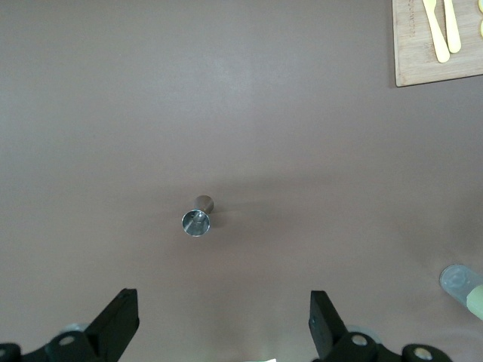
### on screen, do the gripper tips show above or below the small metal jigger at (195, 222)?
Below.

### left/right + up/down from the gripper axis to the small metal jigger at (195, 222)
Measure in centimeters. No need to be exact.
Left: 7 centimeters, down: 3 centimeters.

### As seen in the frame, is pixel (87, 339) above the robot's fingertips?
No.

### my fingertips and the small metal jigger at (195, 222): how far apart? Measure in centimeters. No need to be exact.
Around 35 centimeters.

